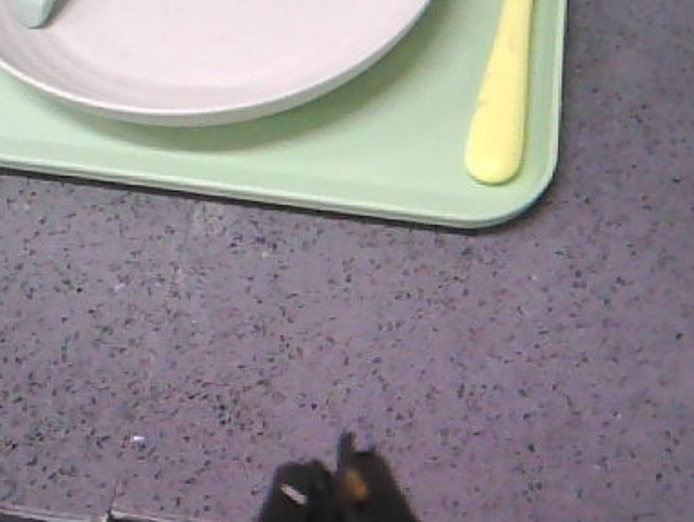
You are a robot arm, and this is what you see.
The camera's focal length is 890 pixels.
how far past the point at (656, 367) is the point at (216, 71), depth-wise
A rough figure will do. Tell me briefly.
=> Just about 64 millimetres.
how far past the point at (345, 348) is the point at (381, 89), depth-wise
A rough figure will do. Tell me briefly.
=> Just about 57 millimetres.
Range to the point at (343, 183)? A rough figure will do. Tell me briefly.
=> About 353 millimetres.
